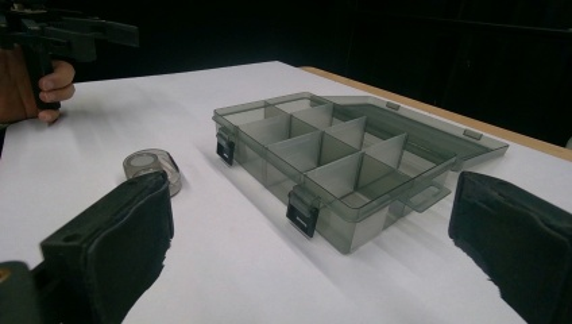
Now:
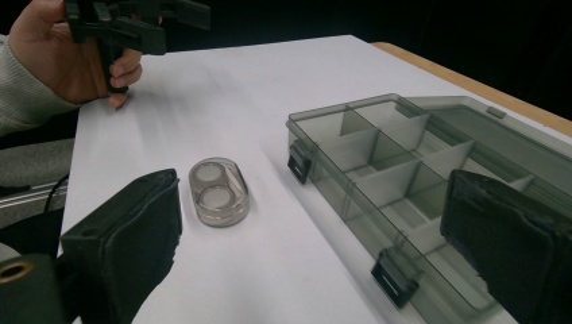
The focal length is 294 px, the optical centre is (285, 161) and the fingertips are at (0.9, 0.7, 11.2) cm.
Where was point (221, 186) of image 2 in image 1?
[154, 168]
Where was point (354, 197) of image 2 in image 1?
[267, 159]
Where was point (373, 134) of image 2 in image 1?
[286, 118]
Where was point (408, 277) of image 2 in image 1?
[308, 203]
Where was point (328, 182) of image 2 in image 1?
[254, 163]
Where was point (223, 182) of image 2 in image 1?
[155, 166]
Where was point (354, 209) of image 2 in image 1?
[272, 174]
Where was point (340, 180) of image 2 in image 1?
[257, 149]
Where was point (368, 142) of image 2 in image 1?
[284, 125]
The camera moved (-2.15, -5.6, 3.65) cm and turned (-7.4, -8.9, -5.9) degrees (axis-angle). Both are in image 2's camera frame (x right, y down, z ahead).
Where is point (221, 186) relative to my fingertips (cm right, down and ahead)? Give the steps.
In image 1: (154, 168)
Lens distortion: small
Corrected for the turn = (154, 168) rotated by (7.4, 8.9, 5.9) degrees = (207, 120)
Parallax in y = 120 - 186 = -66 px
Pixels from centre = 120 - 161 = -41 px
Depth = (focal length × move down - pixels from centre × move ahead) / parallax = (294 × (-5.6) - (-41) × 3.65) / (-66) = (-1646.4 - (-149.65)) / (-66) = -1496.75 / (-66) = 22.7 cm
Right of the camera = (x - centre x) × depth / focal length = (221 - 285) × 22.7 / 294 = -4.9 cm
Down from the camera = (y - centre y) × depth / focal length = (186 - 161) × 22.7 / 294 = 1.9 cm
From the fingertips = (right, down, depth) - fingertips = (-4.9, 1.9, 22.7) - (0.9, 0.7, 11.2) = (-5.8, 1.2, 11.5) cm
Between the fingers? no
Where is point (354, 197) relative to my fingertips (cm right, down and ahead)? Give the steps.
In image 1: (267, 159)
Lens distortion: small
Corrected for the turn = (267, 159) rotated by (7.4, 8.9, 5.9) degrees = (315, 121)
Parallax in y = 121 - 197 = -76 px
Pixels from centre = 121 - 161 = -40 px
Depth = (focal length × move down - pixels from centre × move ahead) / parallax = (294 × (-5.6) - (-40) × 3.65) / (-76) = (-1646.4 - (-146)) / (-76) = -1500.4 / (-76) = 19.7 cm
Right of the camera = (x - centre x) × depth / focal length = (354 - 285) × 19.7 / 294 = 4.6 cm
Down from the camera = (y - centre y) × depth / focal length = (197 - 161) × 19.7 / 294 = 2.4 cm
From the fingertips = (right, down, depth) - fingertips = (4.6, 2.4, 19.7) - (0.9, 0.7, 11.2) = (3.7, 1.7, 8.5) cm
Between the fingers? no
